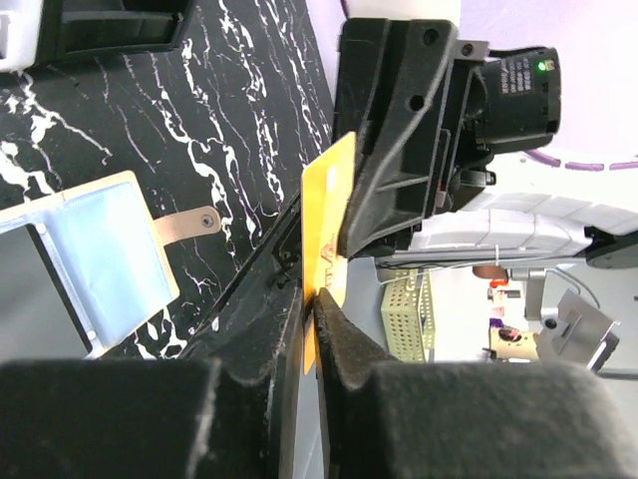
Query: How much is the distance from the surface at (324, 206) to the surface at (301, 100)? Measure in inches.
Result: 18.6in
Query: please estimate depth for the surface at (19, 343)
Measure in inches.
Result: 7.9in
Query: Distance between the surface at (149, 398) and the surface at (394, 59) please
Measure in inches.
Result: 8.0in
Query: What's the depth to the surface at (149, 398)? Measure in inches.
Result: 1.3in
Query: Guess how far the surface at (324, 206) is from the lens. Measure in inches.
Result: 5.2in
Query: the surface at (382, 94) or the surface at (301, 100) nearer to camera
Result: the surface at (382, 94)
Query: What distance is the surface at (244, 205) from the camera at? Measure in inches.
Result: 16.3in
